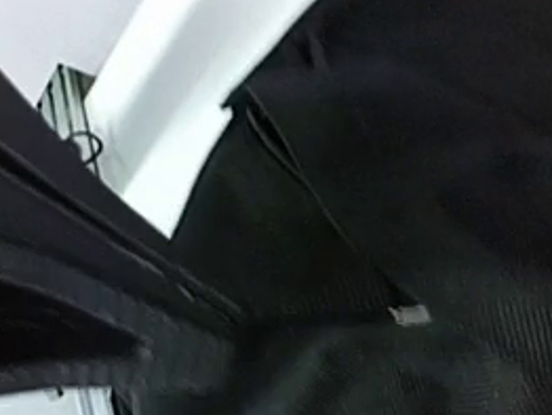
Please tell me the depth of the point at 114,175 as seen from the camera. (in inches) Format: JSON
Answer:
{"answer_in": 25.6}
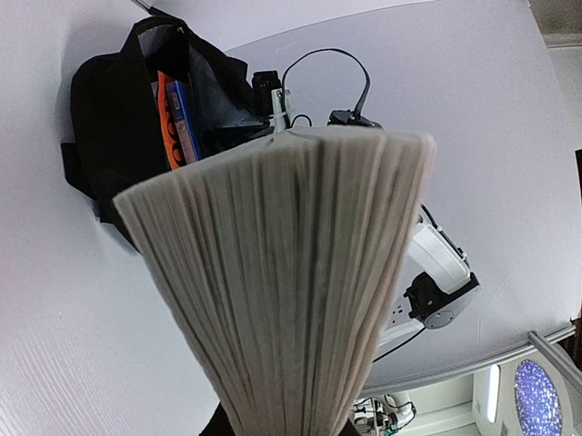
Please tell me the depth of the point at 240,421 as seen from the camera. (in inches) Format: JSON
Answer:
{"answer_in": 2.3}
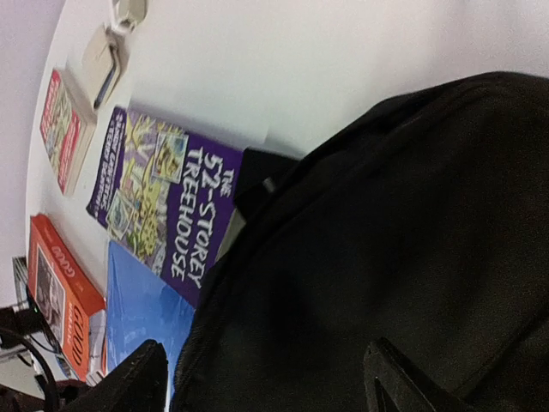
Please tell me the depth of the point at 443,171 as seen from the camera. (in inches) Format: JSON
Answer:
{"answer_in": 5.6}
